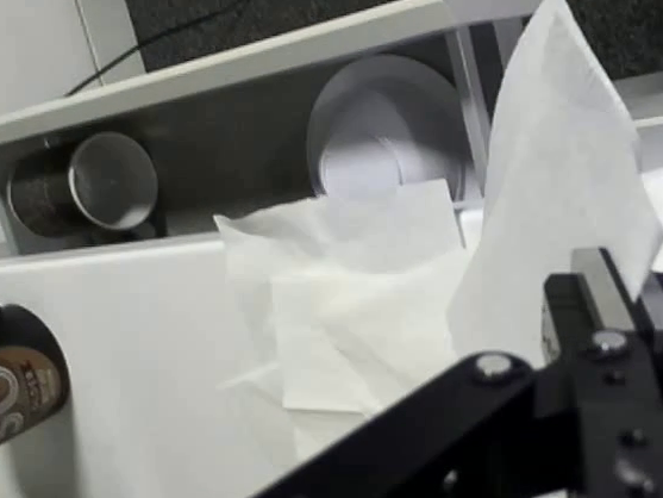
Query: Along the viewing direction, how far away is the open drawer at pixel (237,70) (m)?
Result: Approximately 0.522 metres
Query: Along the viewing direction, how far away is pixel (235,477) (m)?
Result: Approximately 0.536 metres
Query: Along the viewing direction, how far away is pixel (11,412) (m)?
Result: Approximately 0.578 metres
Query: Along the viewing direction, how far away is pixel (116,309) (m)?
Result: Approximately 0.557 metres
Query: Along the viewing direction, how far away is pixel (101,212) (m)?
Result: Approximately 0.761 metres
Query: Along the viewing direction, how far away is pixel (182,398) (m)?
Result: Approximately 0.543 metres
